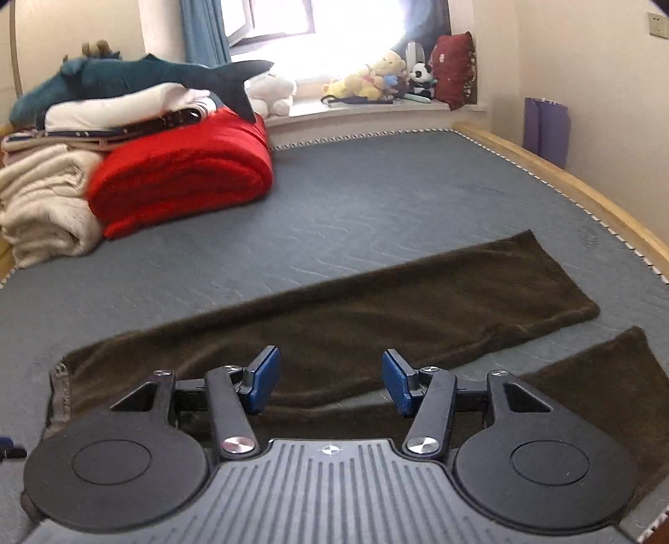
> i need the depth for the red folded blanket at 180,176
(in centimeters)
Around 75.0 cm
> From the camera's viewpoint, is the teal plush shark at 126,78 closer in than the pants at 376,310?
Nope
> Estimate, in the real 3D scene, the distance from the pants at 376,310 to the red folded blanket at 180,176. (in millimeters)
Around 661 mm
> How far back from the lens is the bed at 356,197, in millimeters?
Around 776 mm
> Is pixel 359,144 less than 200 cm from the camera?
Yep
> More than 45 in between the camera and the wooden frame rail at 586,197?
Nope
